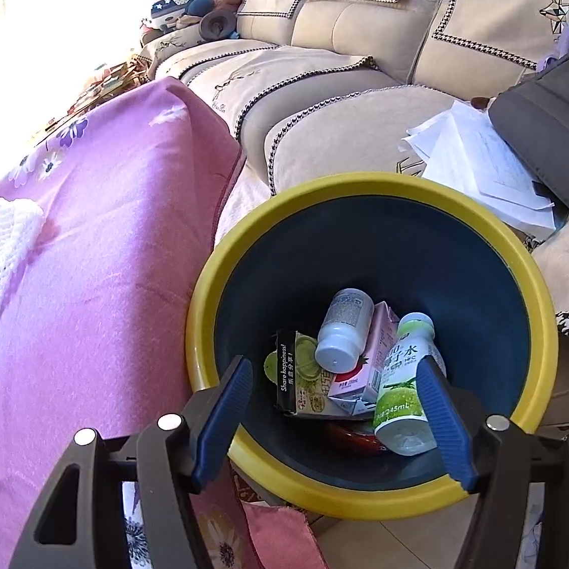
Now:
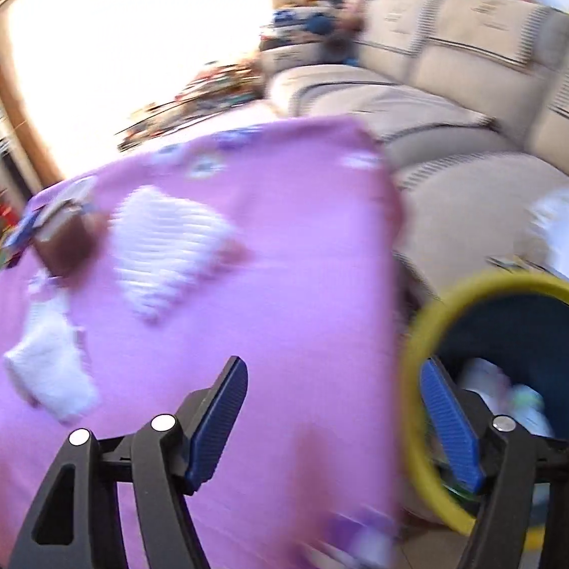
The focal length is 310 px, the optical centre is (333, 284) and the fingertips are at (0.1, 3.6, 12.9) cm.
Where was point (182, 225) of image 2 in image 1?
[15, 223]
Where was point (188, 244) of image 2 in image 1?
[14, 238]
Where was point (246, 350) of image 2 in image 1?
[42, 314]
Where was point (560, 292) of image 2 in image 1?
[400, 188]
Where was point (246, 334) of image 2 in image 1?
[44, 299]
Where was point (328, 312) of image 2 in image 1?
[96, 261]
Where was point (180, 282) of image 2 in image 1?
[8, 272]
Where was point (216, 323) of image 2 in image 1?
[28, 298]
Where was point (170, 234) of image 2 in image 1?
[5, 233]
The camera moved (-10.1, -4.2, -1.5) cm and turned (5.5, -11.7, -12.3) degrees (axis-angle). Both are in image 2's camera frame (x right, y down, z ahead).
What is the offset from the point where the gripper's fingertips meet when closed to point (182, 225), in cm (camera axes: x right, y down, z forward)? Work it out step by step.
In image 1: (15, 223)
Lens distortion: too large to triangulate
Depth by eye ≈ 21.7 cm
Right of the camera ≈ -11.6 cm
Down from the camera ≈ -4.6 cm
From the fingertips = (right, down, depth) - fingertips = (-11.6, -4.6, 21.7) - (0.1, 3.6, 12.9) = (-11.7, -8.2, 8.8) cm
If I closed now, would that point be between the fingertips? no
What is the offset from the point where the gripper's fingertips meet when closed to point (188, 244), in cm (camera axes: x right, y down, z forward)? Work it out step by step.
In image 1: (14, 238)
Lens distortion: too large to triangulate
Depth by eye ≈ 20.5 cm
Right of the camera ≈ -10.5 cm
Down from the camera ≈ -2.9 cm
From the fingertips = (right, down, depth) - fingertips = (-10.5, -2.9, 20.5) - (0.1, 3.6, 12.9) = (-10.6, -6.5, 7.6) cm
If I closed now, would that point be between the fingertips? no
